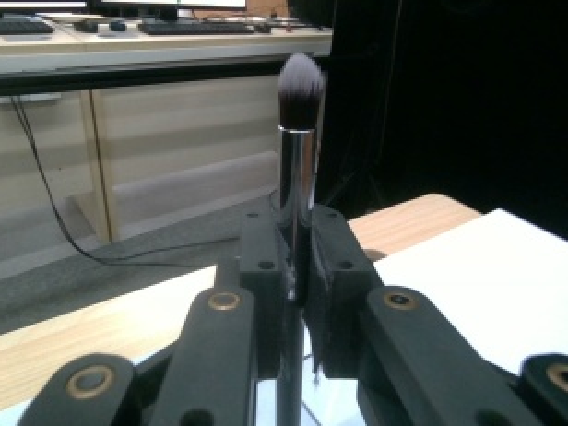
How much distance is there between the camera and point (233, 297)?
7.0 centimetres

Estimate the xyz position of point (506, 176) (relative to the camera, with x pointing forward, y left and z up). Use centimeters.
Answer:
(114.1, -60.4, 10.1)

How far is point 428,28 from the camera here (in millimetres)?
1252

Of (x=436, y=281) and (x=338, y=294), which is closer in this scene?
(x=338, y=294)

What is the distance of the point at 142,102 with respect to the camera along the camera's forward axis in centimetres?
134.3

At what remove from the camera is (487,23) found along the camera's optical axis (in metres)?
1.095

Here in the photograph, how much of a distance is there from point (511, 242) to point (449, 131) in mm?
796

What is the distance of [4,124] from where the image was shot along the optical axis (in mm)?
1079

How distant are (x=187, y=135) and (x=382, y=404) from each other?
1.531 meters

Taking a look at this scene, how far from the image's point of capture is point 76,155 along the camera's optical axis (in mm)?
1260

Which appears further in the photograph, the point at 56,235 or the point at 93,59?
the point at 56,235

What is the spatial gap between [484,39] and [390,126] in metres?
0.424

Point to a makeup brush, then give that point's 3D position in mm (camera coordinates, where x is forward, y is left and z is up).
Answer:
(295,157), at (83, -2, 11)

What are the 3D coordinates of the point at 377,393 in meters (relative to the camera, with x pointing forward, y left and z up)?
(0.074, -0.017, -0.033)

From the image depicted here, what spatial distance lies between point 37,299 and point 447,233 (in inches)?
50.33

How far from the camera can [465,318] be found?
415 millimetres

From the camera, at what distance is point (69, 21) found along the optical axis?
54.69 inches

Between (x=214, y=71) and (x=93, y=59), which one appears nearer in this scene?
(x=214, y=71)
